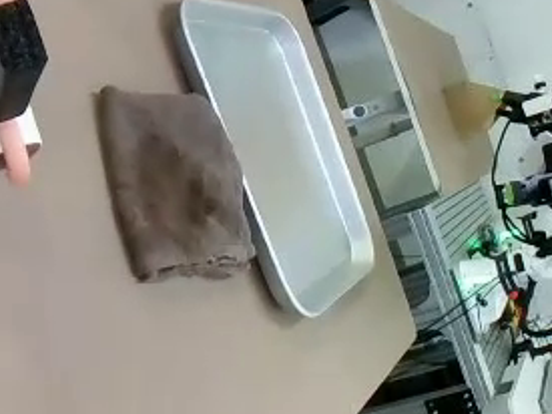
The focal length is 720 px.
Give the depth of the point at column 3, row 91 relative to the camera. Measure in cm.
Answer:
32.4 centimeters
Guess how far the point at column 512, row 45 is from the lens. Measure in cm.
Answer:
361.6 centimeters
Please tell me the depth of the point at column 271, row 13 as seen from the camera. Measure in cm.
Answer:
92.2 centimeters
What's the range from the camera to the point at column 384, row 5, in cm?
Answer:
214.1 centimeters
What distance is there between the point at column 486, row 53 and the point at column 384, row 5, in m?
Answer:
1.728 meters
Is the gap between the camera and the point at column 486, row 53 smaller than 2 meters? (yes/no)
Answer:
no
